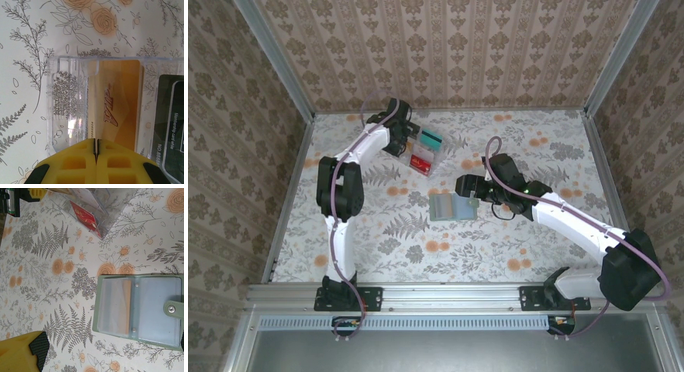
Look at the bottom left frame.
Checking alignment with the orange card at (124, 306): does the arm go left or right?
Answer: Right.
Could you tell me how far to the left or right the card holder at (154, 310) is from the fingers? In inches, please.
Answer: 2.4 in to the right.
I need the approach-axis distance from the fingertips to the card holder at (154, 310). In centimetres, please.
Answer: 10.9 cm.
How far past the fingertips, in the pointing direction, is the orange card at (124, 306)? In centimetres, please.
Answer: 13.0 cm.
